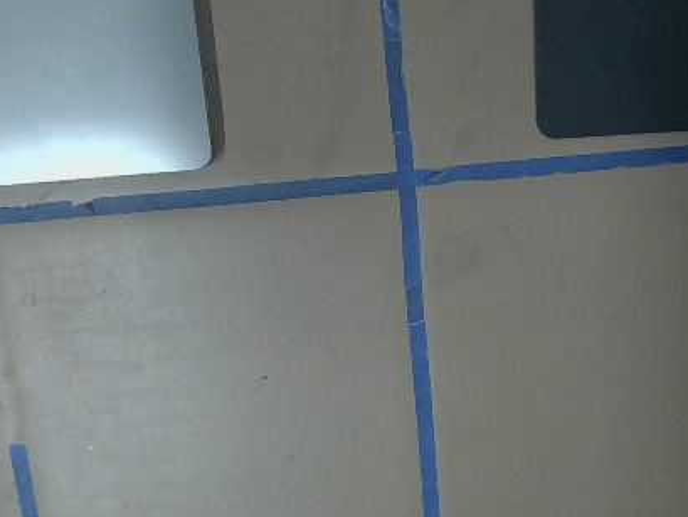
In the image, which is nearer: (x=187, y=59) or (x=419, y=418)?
(x=187, y=59)

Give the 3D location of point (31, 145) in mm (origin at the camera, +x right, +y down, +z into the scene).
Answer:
(-173, -62, 446)

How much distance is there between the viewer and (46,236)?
46.0 centimetres

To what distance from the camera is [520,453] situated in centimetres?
47.0

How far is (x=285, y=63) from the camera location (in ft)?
1.439

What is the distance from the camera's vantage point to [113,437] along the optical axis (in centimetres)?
47.9

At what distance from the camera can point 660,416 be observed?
463 mm

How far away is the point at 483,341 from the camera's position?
460 mm

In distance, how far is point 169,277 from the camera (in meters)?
0.461

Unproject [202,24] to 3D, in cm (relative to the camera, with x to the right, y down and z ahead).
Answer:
(-7.7, -12.7, 43.5)

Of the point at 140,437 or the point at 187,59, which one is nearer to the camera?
the point at 187,59

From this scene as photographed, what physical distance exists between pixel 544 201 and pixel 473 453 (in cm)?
15.9

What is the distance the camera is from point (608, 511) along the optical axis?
475 millimetres

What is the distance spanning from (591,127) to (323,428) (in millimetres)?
236

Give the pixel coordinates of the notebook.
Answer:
(19, 27)

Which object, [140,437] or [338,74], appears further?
[140,437]

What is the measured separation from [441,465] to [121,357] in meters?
0.202

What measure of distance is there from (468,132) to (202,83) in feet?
0.489
